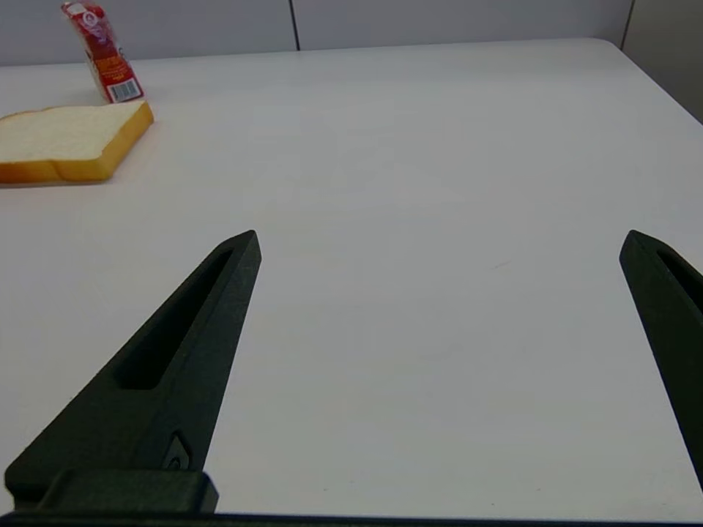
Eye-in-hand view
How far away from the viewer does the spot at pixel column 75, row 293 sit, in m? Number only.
0.287
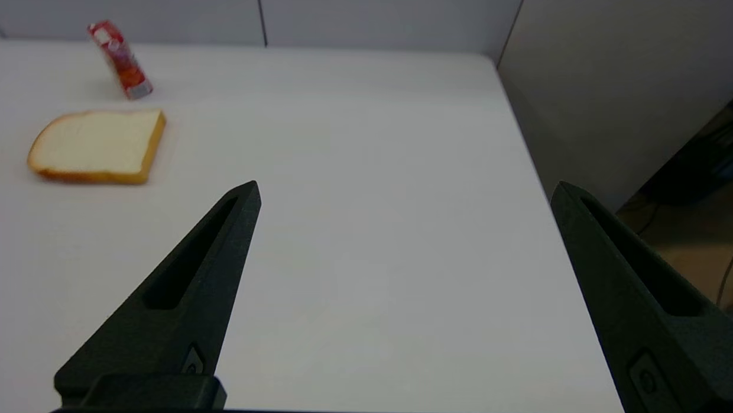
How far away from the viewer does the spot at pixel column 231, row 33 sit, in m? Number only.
0.622
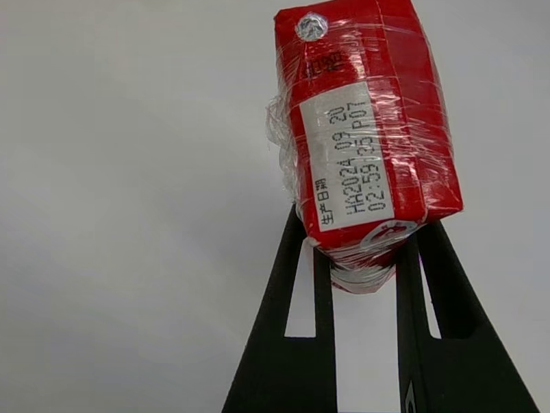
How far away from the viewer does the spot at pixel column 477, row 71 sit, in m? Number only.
0.283
